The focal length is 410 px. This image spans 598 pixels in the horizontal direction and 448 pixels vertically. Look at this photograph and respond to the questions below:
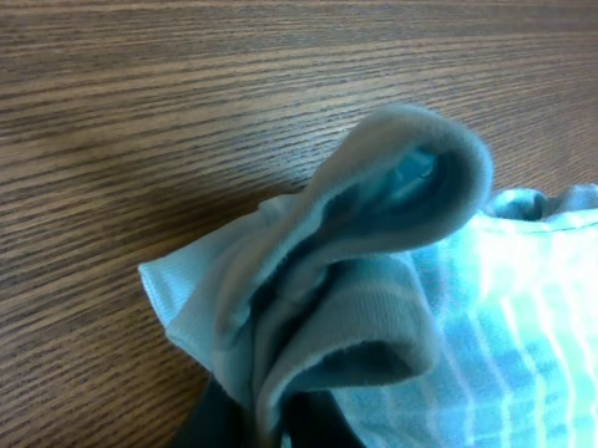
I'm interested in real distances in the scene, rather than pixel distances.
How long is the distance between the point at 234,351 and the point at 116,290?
1.31 inches

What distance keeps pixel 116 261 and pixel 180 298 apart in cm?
1.7

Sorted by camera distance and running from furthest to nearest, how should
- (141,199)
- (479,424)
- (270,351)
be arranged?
(479,424) → (141,199) → (270,351)

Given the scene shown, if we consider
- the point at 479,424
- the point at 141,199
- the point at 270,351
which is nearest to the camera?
the point at 270,351

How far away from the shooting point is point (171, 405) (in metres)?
0.092

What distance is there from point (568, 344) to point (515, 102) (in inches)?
4.54

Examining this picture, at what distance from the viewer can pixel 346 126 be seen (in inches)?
5.23

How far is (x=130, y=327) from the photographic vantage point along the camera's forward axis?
0.290 ft

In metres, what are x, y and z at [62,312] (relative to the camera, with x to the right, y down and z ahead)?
(-0.050, 0.019, 0.081)

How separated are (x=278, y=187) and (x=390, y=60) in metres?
0.071

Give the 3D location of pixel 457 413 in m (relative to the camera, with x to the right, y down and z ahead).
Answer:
(0.045, 0.054, 0.117)

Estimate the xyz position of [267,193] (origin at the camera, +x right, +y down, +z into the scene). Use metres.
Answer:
(-0.009, -0.009, 0.113)

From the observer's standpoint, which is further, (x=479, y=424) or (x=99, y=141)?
(x=479, y=424)

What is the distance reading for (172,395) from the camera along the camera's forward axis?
93mm

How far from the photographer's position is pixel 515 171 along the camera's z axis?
189 millimetres

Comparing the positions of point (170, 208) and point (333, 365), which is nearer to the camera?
point (333, 365)

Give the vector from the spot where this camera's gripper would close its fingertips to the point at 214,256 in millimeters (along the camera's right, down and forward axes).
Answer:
(-12, -26, 2)

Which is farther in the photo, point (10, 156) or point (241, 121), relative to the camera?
point (241, 121)

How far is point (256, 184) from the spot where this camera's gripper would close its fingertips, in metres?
0.048

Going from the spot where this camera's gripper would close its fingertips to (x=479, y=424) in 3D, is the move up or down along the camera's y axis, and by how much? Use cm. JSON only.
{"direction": "down", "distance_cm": 2.5}

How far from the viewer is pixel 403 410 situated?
109mm

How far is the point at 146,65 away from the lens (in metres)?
0.097

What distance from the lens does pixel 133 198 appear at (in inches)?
3.62

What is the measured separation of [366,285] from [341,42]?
9.6cm

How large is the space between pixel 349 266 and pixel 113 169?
0.189ft

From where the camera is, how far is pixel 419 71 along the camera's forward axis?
6.19 inches

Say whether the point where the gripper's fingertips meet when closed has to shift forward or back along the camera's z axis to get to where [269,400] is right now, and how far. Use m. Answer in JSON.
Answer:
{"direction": "back", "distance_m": 0.027}
